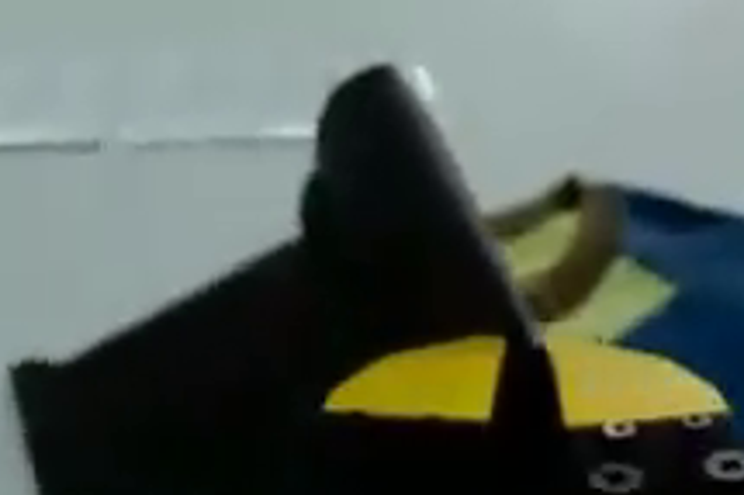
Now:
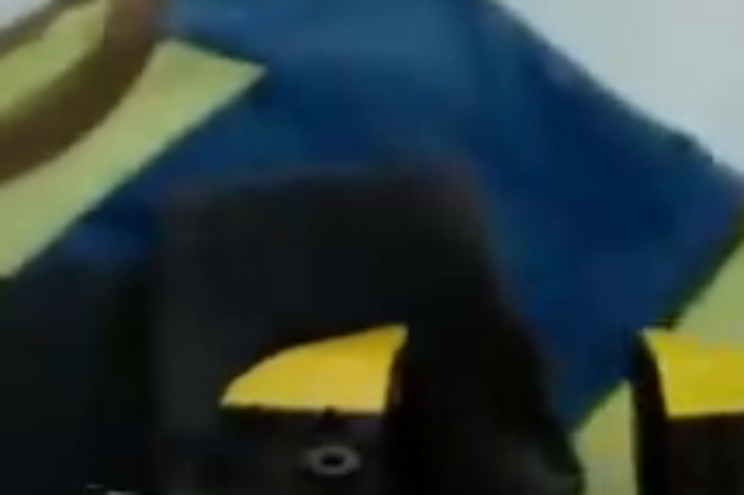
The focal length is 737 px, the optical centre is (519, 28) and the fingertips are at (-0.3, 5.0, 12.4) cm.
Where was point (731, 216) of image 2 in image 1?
out of view
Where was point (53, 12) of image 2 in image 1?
[542, 211]
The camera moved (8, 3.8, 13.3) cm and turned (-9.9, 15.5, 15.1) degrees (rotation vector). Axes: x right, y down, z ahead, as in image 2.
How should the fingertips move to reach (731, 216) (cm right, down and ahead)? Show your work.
Match in image 1: out of view, so can't triangulate
Depth by eye ≈ 19.1 cm
Right of the camera ≈ 5.8 cm
Down from the camera ≈ 5.1 cm
From the fingertips = (right, down, depth) - fingertips = (5.8, 5.1, 19.1) - (-0.3, 5.0, 12.4) = (6.1, 0.1, 6.7) cm
Would closing now pinch that exact spot? no
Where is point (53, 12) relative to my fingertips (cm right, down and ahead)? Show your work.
Match in image 1: (542, 211)
Lens distortion: too large to triangulate
Depth by eye ≈ 20.0 cm
Right of the camera ≈ -14.8 cm
Down from the camera ≈ -0.5 cm
From the fingertips = (right, down, depth) - fingertips = (-14.8, -0.5, 20.0) - (-0.3, 5.0, 12.4) = (-14.5, -5.5, 7.6) cm
Would closing now pinch that exact spot? no
